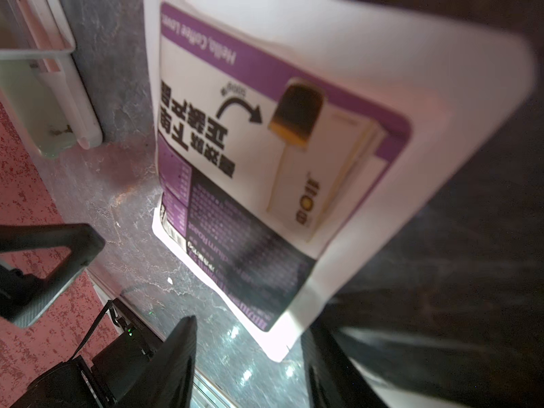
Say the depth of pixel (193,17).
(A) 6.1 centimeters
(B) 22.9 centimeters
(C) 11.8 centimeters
(A) 6.1 centimeters
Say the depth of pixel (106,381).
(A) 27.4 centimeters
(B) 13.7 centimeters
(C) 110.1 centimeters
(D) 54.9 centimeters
(A) 27.4 centimeters
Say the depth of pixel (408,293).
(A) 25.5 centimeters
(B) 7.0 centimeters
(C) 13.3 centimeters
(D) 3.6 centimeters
(B) 7.0 centimeters
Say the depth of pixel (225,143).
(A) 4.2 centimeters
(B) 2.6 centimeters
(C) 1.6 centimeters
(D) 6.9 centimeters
(D) 6.9 centimeters
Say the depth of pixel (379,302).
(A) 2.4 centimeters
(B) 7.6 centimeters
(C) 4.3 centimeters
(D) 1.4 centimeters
(B) 7.6 centimeters
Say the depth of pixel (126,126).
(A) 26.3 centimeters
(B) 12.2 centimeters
(B) 12.2 centimeters
